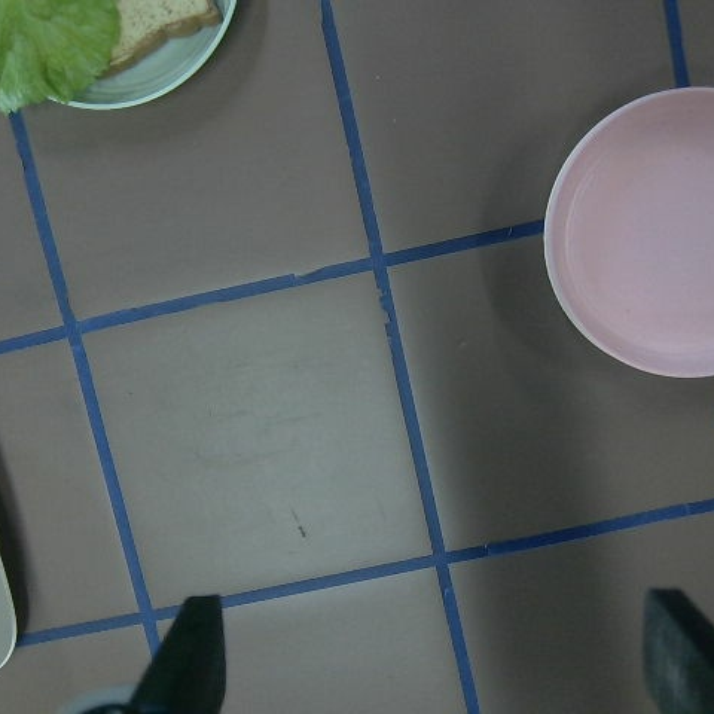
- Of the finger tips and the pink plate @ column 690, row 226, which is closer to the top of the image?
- the pink plate @ column 690, row 226
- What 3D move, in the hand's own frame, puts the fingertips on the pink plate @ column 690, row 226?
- 8.5 inches right; 4.5 inches up; 14.3 inches forward
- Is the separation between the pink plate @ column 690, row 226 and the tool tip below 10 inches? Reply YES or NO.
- NO
